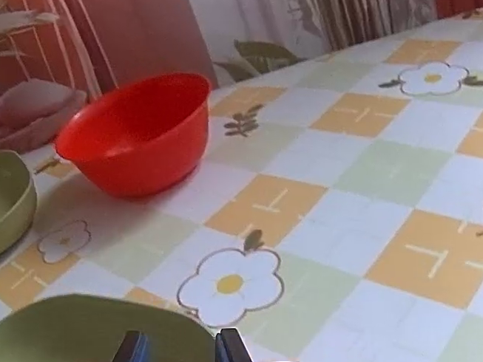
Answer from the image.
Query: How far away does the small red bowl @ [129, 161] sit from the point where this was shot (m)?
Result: 0.343 m
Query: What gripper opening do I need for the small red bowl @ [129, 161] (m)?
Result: 0.092 m
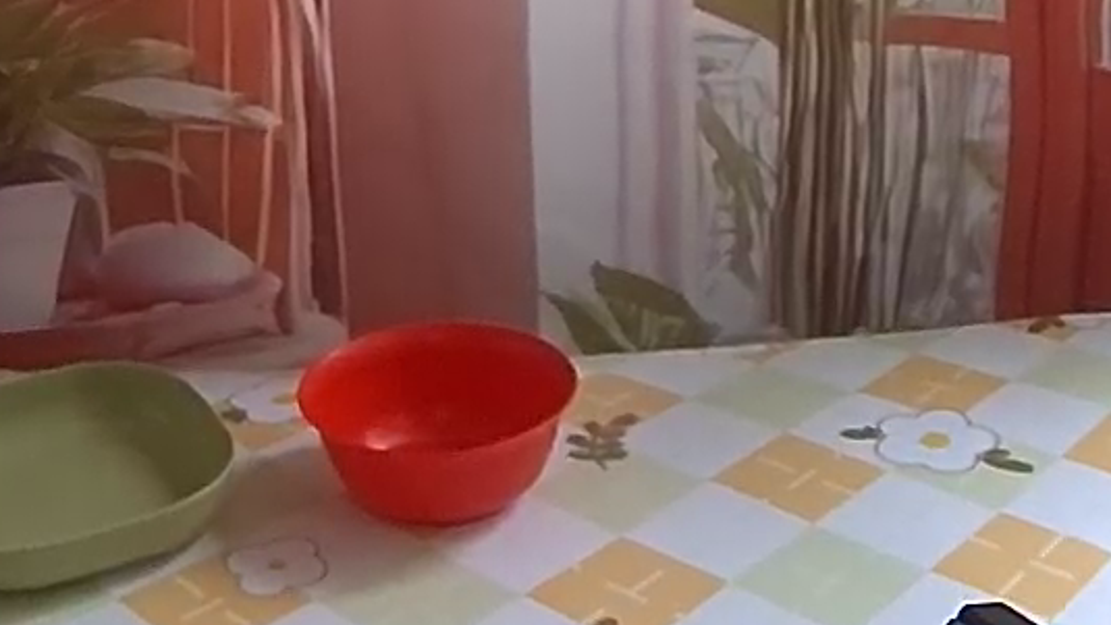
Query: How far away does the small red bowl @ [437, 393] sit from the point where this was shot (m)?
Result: 0.693 m
